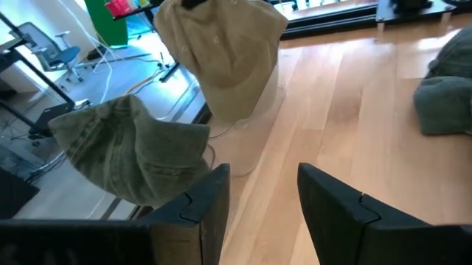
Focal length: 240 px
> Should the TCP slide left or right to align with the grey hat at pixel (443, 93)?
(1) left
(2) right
2
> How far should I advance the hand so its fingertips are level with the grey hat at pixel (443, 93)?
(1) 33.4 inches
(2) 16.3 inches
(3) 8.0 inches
3
